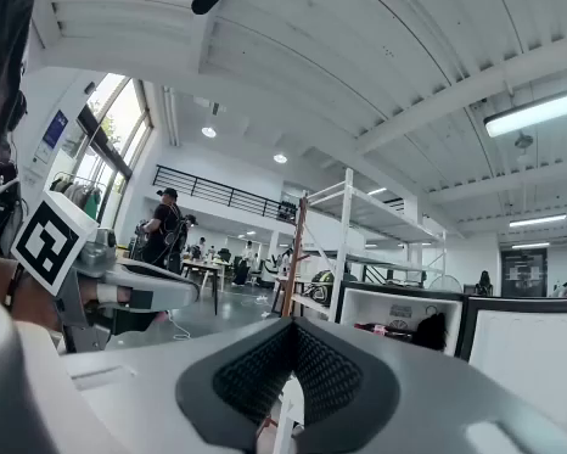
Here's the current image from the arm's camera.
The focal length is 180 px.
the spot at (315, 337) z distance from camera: 0.08 m
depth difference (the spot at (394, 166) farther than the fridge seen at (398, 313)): 1.74 m
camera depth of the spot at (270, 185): 6.91 m
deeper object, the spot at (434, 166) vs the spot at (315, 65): the spot at (434, 166)
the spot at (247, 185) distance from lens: 6.94 m
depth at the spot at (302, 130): 1.85 m
